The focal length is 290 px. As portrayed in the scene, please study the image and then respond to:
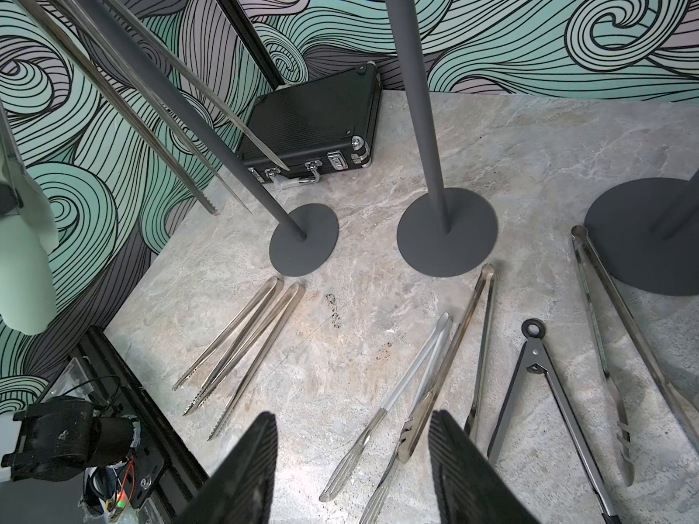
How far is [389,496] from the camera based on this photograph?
12.79 inches

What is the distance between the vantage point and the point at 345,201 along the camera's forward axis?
532 millimetres

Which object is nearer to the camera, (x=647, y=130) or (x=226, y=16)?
(x=647, y=130)

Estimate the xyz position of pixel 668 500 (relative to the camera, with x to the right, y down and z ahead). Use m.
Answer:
(0.272, 0.190, 0.255)

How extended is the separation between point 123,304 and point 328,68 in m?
0.694

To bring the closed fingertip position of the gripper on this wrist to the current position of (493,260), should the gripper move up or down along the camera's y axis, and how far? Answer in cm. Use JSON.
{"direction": "up", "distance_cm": 5.1}

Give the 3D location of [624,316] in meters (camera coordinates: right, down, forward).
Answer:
(0.290, 0.053, 0.314)

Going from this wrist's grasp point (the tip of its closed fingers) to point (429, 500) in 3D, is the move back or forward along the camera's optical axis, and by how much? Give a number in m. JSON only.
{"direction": "forward", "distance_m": 0.216}

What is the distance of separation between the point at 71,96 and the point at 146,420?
559 millimetres

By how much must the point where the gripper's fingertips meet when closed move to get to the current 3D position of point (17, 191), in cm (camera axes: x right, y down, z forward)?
(-24.6, -9.8, 11.9)

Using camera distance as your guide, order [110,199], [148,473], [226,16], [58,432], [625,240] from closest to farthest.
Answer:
[625,240] → [58,432] → [148,473] → [110,199] → [226,16]

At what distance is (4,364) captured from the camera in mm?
575

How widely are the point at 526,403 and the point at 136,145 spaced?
32.38 inches

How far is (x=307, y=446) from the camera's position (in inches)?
14.83

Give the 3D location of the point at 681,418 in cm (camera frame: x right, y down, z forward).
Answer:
(30.1, 13.3, 27.0)

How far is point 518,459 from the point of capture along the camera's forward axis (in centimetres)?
30.0

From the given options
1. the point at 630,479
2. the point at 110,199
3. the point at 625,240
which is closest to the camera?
the point at 630,479

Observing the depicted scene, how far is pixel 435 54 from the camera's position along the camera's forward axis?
0.539 metres

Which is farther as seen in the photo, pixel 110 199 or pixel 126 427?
pixel 110 199

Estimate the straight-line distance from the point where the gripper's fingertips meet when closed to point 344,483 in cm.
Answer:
31.4

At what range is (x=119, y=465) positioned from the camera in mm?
451

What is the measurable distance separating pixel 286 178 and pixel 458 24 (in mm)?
390

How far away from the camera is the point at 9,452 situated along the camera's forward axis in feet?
1.169

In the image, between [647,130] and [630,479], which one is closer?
[630,479]

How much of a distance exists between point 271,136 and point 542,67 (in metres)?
0.489

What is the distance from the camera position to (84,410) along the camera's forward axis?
1.353 ft

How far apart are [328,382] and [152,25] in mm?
731
